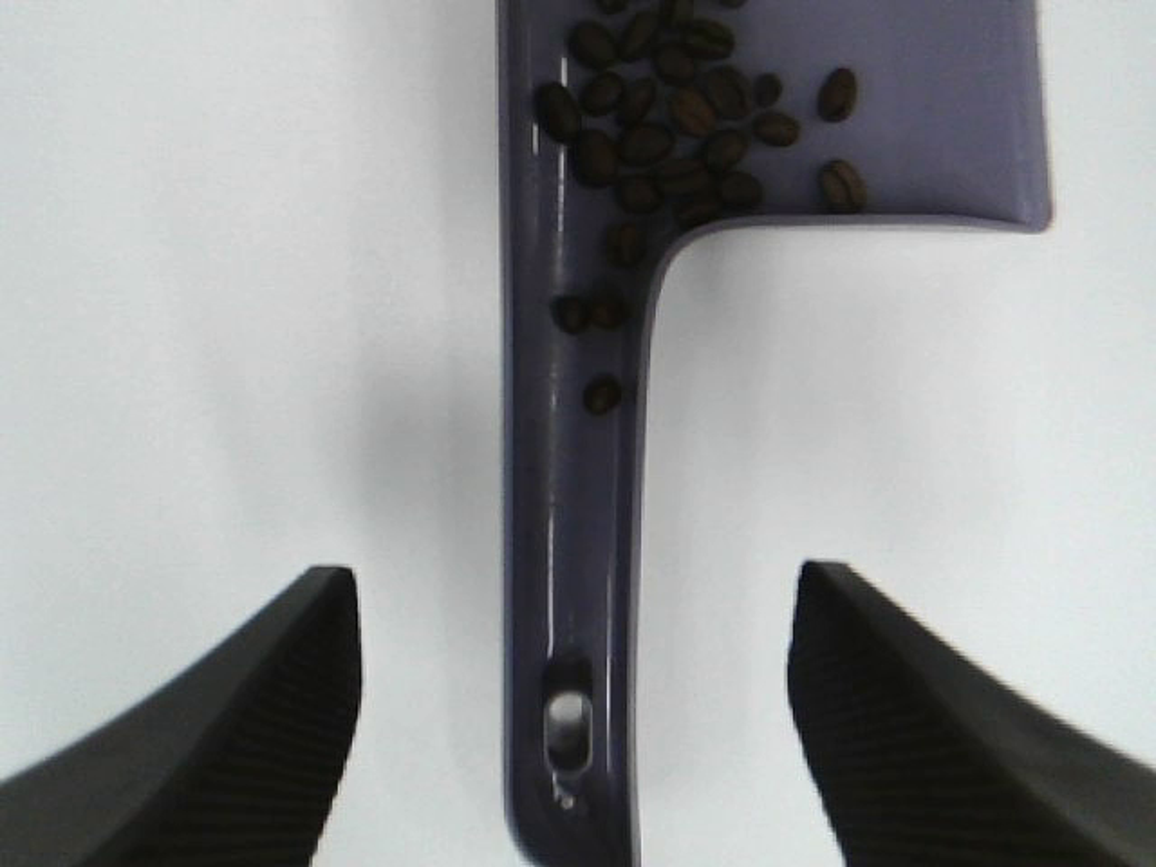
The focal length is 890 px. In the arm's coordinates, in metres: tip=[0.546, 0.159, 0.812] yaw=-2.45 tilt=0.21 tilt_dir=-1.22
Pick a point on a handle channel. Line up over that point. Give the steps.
Handle channel: at (569, 544)
Going straight down, the gripper lands at: (541, 469)
Gap right in the picture ≈ 0.007 m
Gap up in the picture ≈ -0.017 m
Picture right, in the arm's axes = (cos(yaw), sin(yaw)) = (cos(-2.45), sin(-2.45)) = (-0.770, -0.638)
Picture up, in the arm's axes = (-sin(yaw), cos(yaw)) = (0.638, -0.770)
Move = gap right × picture right + gap up × picture up = 0.007 × (-0.770, -0.638) + (-0.017) × (0.638, -0.770) = (-0.016, 0.009) m
Target = tip + move = (0.546, 0.159) + (-0.016, 0.009) = (0.530, 0.168) m
Distance to move = √((-0.016)² + 0.009²) = 0.018 m
Lined up already (within 0.02 m)? 0.018 < 0.02, so yes
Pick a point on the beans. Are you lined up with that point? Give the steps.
Beans: at (689, 109)
Going straight down, the gripper lands at: (541, 469)
Gap right in the picture ≈ 0.030 m
Gap up in the picture ≈ 0.080 m
Picture right, in the arm's axes = (cos(yaw), sin(yaw)) = (cos(-2.45), sin(-2.45)) = (-0.770, -0.638)
Picture up, in the arm's axes = (-sin(yaw), cos(yaw)) = (0.638, -0.770)
Move = gap right × picture right + gap up × picture up = 0.030 × (-0.770, -0.638) + 0.080 × (0.638, -0.770) = (0.028, -0.081) m
Target = tip + move = (0.546, 0.159) + (0.028, -0.081) = (0.574, 0.078) m
Distance to move = √(0.028² + (-0.081)²) = 0.086 m
Lined up (within 0.02 m)? 0.086 ≥ 0.02, so no
